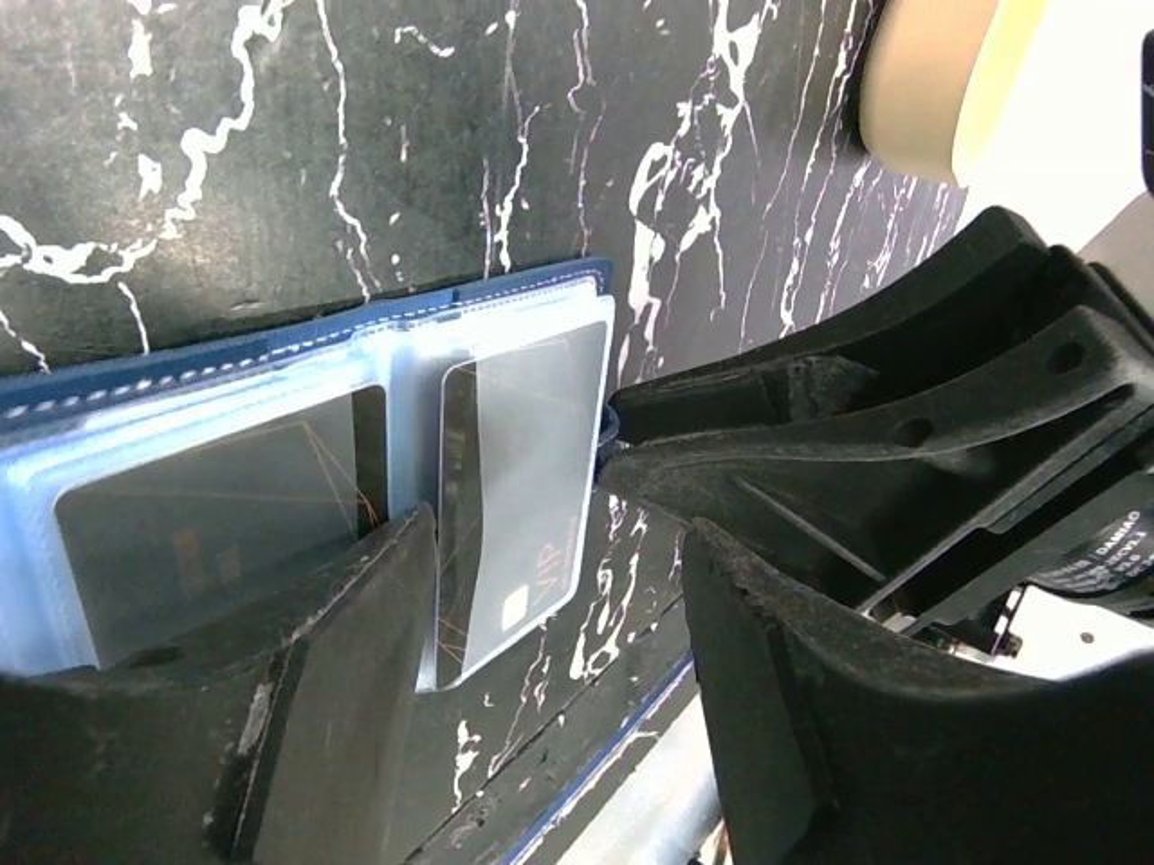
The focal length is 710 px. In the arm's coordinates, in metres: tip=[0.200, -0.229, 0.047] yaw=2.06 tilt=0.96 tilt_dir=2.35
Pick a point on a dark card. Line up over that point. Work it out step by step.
Dark card: at (523, 451)
Going straight down, the gripper lands at: (483, 489)
Gap right in the picture ≈ 0.015 m
Gap up in the picture ≈ 0.002 m
Picture right, in the arm's axes = (cos(yaw), sin(yaw)) = (cos(2.06), sin(2.06)) = (-0.470, 0.883)
Picture up, in the arm's axes = (-sin(yaw), cos(yaw)) = (-0.883, -0.470)
Move = gap right × picture right + gap up × picture up = 0.015 × (-0.470, 0.883) + 0.002 × (-0.883, -0.470) = (-0.009, 0.012) m
Target = tip + move = (0.200, -0.229) + (-0.009, 0.012) = (0.191, -0.217) m
Distance to move = √((-0.009)² + 0.012²) = 0.015 m
Lined up before the move (within 0.02 m)? 0.015 < 0.02, so yes
